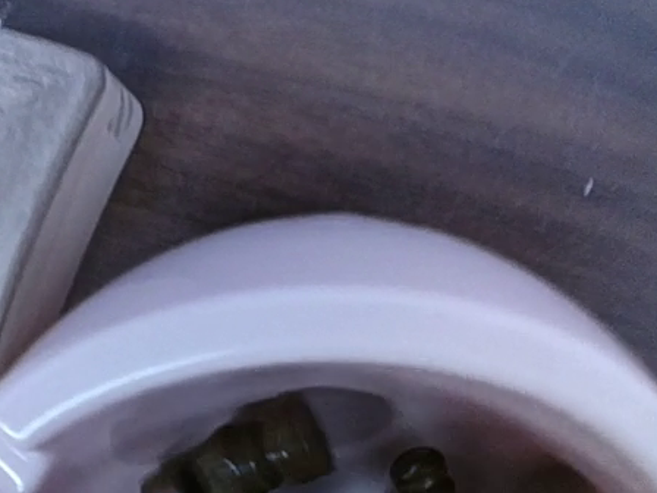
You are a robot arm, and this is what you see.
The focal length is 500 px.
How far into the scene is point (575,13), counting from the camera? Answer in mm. Roughly 109 mm from the viewpoint.
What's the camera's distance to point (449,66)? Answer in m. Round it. 0.11 m, roughly.
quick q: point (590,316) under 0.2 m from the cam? Yes.
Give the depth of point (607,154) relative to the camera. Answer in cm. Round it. It's about 10 cm away.
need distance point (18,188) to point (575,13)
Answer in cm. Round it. Best guess: 13 cm.
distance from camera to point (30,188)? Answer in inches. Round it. Approximately 3 in.
